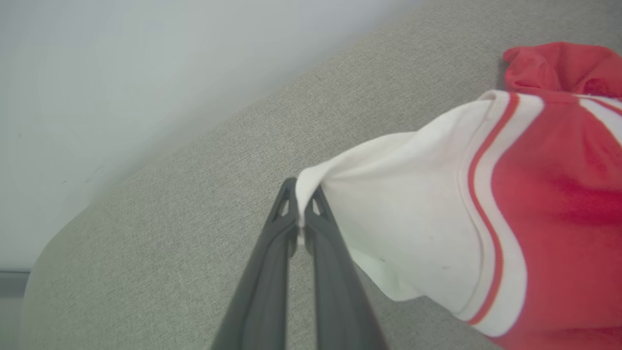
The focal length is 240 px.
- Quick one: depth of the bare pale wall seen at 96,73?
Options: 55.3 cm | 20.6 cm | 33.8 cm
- 33.8 cm
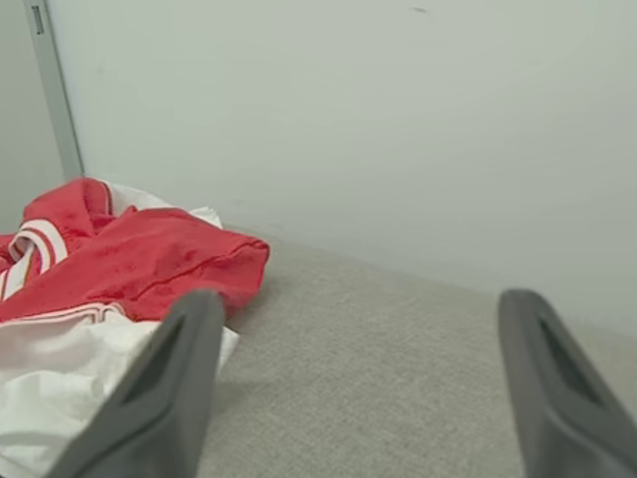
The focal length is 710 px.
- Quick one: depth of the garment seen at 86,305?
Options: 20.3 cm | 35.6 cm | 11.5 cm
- 35.6 cm
